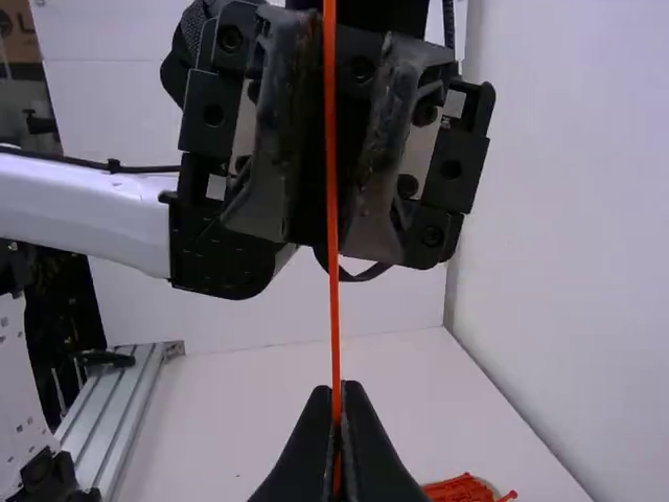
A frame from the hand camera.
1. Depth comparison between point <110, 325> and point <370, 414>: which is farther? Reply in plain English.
Point <110, 325> is farther.
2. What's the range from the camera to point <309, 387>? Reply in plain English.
810mm, roughly.
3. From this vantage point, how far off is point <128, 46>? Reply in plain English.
It's about 700mm away.
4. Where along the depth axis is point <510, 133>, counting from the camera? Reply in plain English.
Around 733mm.
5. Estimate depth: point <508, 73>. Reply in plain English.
I'd say 727mm.
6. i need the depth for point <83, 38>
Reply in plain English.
That's 684mm.
